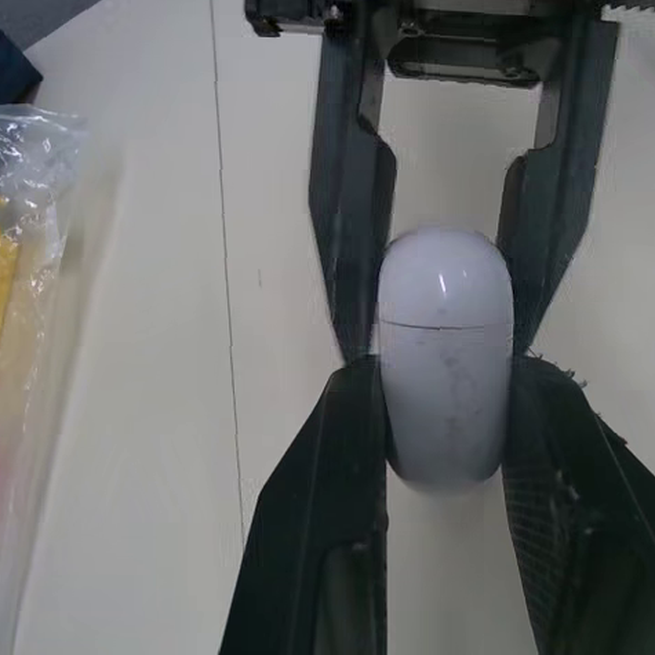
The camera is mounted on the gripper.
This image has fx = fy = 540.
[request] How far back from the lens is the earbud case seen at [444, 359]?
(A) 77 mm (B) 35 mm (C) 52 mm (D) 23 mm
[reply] A
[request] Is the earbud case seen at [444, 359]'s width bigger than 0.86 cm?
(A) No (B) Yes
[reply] B
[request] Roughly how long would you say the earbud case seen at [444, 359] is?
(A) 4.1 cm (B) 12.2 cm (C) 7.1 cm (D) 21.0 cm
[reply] A
